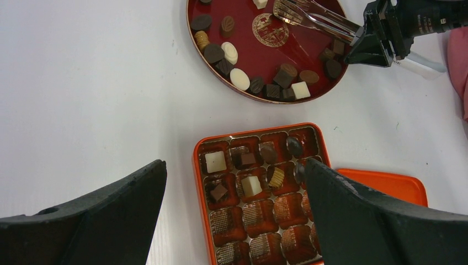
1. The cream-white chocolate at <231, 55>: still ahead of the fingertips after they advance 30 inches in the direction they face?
no
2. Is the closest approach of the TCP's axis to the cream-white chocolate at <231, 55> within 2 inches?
no
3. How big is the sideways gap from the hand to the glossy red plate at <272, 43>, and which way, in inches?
2.6 inches right
